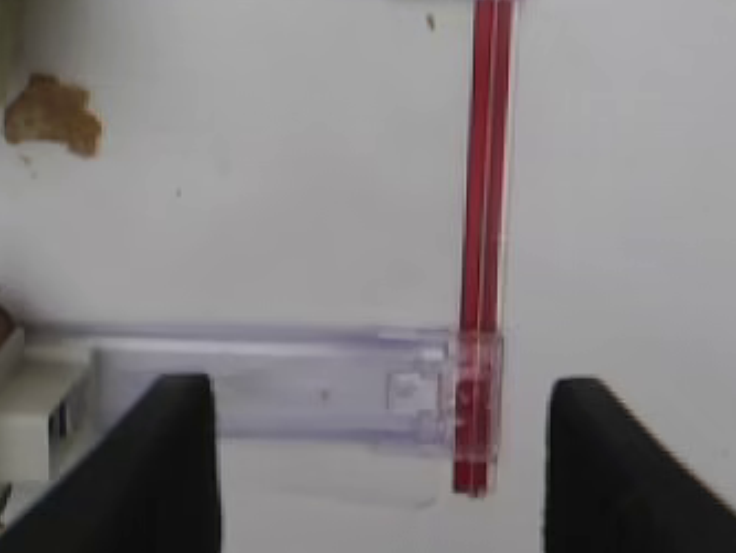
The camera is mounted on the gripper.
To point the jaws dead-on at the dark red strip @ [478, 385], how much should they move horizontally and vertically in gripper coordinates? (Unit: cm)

Right: 2.8 cm, down: 10.0 cm

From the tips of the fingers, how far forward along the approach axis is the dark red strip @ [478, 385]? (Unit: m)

0.166 m

